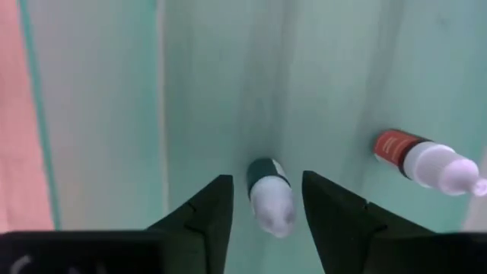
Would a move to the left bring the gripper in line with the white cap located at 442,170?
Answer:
No
